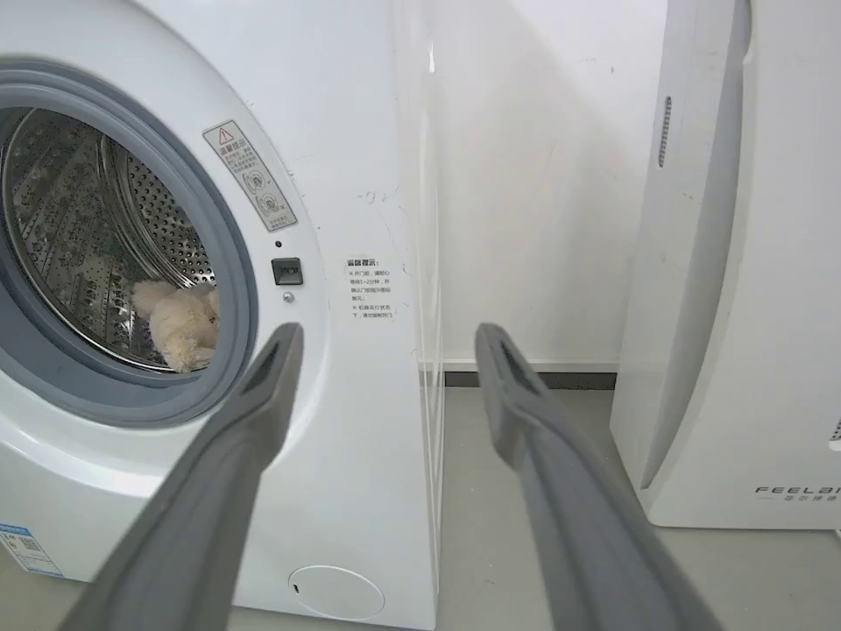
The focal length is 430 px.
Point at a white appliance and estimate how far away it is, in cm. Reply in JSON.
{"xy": [779, 404], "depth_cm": 47.7}
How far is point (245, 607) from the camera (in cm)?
55.5
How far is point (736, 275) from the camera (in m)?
0.425
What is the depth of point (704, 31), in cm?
40.8
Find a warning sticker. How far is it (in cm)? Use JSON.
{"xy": [226, 138], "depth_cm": 30.2}
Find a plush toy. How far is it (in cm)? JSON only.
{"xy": [179, 312], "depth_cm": 54.2}
